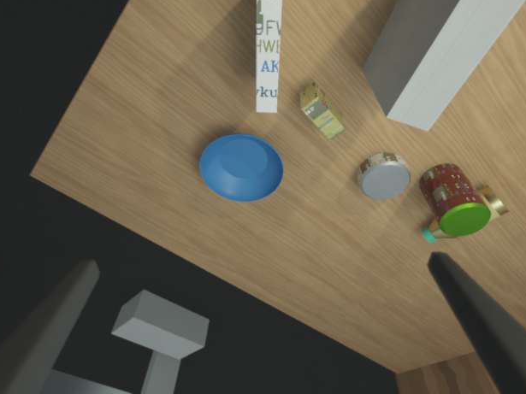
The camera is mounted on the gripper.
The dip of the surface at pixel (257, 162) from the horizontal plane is 0°.
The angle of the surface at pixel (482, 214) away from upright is 89°.
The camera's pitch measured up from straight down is 42°.
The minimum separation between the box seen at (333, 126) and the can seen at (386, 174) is 10.0 cm.
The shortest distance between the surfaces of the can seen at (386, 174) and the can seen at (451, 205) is 3.1 cm.
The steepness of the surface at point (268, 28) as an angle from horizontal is 0°.
